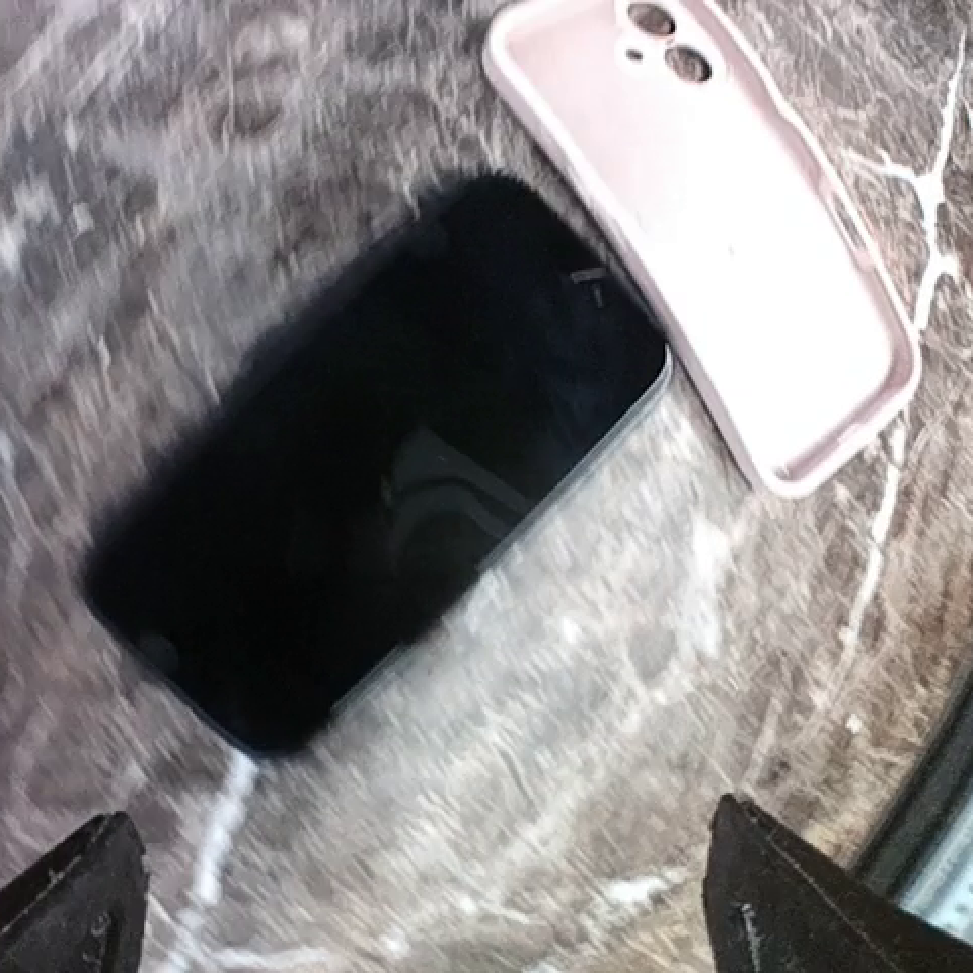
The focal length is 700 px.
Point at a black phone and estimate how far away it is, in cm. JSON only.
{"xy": [434, 396], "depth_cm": 16.4}
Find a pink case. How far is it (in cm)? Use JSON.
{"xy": [732, 221], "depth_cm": 16.8}
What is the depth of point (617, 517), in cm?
17.3
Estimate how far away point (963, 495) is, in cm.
19.0
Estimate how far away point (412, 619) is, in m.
0.167
